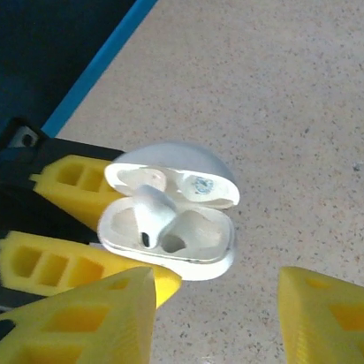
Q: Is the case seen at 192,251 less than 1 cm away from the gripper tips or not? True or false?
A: False
